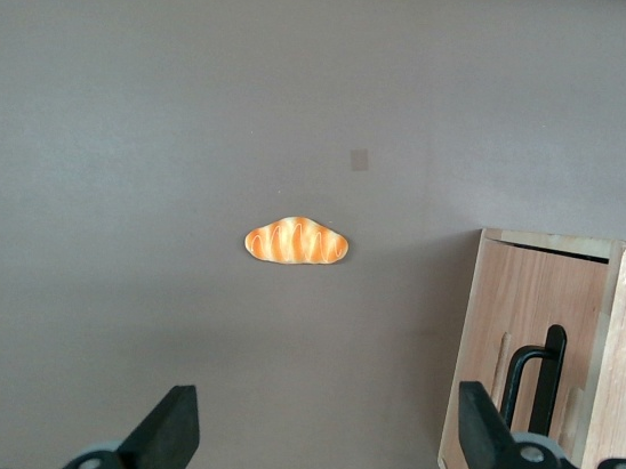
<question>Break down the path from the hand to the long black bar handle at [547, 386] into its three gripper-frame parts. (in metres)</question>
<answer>0.165 right / 0.106 down / 0.176 forward</answer>
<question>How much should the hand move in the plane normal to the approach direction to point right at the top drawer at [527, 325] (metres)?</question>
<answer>0.174 right / 0.083 down</answer>
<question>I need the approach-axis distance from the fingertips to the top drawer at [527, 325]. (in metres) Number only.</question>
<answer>0.247</answer>
